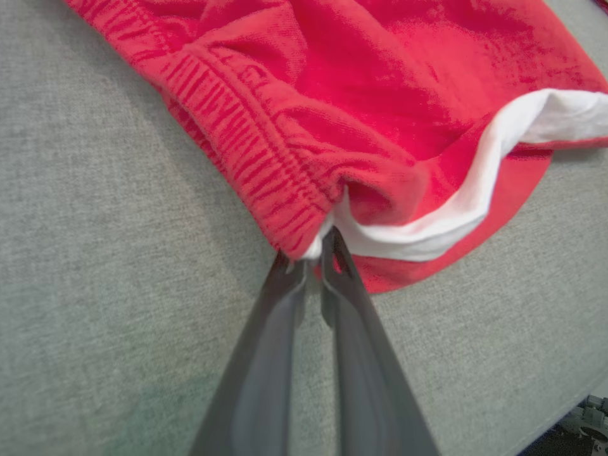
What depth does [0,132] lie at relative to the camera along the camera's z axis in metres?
0.100

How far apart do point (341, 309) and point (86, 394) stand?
0.080 metres

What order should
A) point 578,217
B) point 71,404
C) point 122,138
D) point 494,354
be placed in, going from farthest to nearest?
point 578,217
point 494,354
point 122,138
point 71,404

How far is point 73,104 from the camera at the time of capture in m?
0.110

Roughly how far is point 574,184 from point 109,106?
24.6 centimetres

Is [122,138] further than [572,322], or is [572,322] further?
[572,322]

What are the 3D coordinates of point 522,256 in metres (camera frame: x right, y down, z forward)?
(0.108, 0.014, 0.152)

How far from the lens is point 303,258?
0.283ft

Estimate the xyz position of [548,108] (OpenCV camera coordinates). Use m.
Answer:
(0.113, -0.055, 0.138)

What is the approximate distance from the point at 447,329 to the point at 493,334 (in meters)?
0.025

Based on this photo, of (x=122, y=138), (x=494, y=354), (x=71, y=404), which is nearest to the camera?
(x=71, y=404)

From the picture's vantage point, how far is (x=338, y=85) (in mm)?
124

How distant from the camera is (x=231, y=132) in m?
0.089

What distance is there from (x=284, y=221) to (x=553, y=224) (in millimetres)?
162

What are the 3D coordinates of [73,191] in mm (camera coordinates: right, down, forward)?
(-78, -12, 101)

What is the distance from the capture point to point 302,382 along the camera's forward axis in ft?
0.353

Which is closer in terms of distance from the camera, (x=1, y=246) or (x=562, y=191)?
(x=1, y=246)

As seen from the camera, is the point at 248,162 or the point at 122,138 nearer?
the point at 248,162

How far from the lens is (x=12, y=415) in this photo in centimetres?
8.2

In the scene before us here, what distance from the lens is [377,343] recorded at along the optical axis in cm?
6.5

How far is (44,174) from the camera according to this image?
100mm

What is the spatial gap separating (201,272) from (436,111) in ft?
0.377

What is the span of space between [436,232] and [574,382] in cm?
12.1
